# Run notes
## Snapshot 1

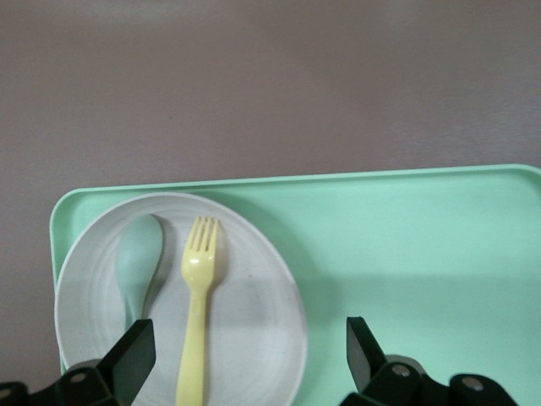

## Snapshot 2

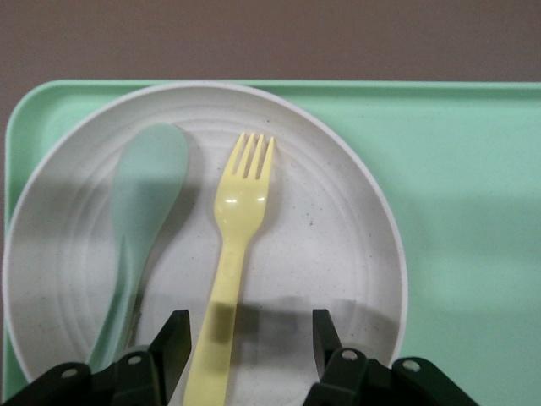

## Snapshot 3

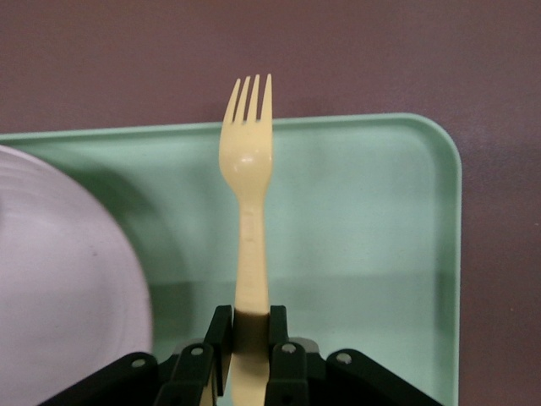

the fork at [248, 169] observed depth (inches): 6.0
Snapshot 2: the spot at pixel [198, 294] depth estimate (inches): 6.9
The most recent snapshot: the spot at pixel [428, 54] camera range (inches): 7.4
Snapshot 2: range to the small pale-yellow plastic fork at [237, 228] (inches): 6.5
